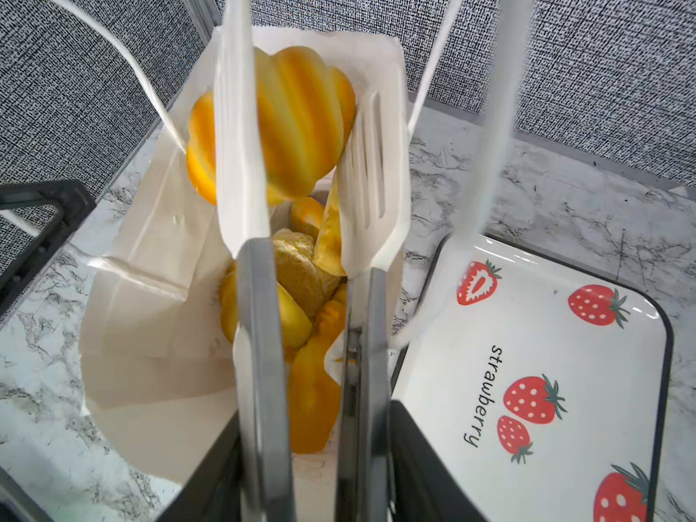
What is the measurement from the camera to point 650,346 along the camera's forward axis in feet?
1.207

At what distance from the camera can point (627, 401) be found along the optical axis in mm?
356

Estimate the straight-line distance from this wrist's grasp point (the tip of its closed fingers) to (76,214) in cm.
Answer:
15.3

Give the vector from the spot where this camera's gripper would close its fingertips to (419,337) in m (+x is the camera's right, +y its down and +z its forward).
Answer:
(0.095, 0.041, 0.280)

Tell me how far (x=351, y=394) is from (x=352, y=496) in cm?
2.2

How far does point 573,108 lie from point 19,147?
797mm

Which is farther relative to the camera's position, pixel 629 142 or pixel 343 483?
pixel 629 142

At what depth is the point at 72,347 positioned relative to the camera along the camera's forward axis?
1.258ft

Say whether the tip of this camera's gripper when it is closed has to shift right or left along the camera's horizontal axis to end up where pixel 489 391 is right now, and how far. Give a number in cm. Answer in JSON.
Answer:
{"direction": "right", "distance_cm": 17.1}

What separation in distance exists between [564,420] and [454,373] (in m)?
0.121

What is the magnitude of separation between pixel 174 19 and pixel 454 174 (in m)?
0.574

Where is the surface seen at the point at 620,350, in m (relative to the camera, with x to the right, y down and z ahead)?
(0.313, 0.096, 0.370)

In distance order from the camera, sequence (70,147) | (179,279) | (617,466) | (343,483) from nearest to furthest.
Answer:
(343,483)
(179,279)
(617,466)
(70,147)

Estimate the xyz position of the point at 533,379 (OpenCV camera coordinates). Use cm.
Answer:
(21.2, 12.8, 36.4)

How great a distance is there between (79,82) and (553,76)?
699 millimetres

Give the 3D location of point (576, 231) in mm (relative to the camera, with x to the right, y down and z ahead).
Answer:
(303, -38, 417)

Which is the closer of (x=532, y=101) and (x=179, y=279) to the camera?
(x=179, y=279)

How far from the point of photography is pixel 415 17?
41.0cm

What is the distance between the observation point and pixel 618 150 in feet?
1.487

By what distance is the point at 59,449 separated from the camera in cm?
34.8

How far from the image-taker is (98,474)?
1.116 feet

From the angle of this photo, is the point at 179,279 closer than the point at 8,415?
Yes

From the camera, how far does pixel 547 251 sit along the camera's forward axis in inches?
16.12

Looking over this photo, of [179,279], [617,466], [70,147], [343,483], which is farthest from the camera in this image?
[70,147]

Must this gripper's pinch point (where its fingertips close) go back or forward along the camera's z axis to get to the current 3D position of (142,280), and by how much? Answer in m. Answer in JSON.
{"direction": "forward", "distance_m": 0.051}

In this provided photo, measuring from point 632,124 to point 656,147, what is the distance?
0.047 meters

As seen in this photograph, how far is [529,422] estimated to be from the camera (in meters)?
0.351
